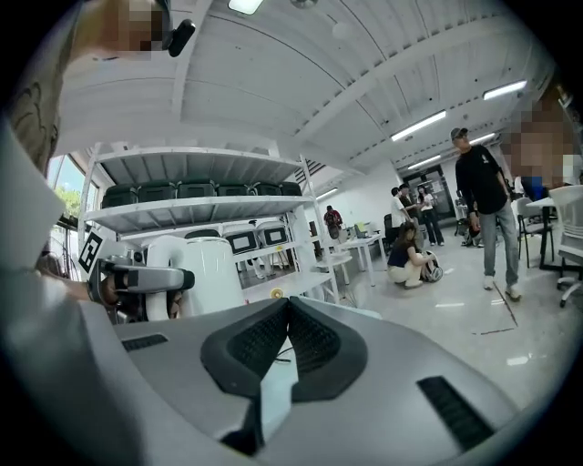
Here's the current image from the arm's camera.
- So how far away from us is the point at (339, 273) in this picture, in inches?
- 117.8 in.
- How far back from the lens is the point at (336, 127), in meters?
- 2.293 m.
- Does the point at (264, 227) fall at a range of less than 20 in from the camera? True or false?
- False.
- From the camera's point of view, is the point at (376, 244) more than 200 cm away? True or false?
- True.
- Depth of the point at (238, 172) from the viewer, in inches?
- 53.5 in.
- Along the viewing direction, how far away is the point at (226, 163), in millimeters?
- 1141 mm.
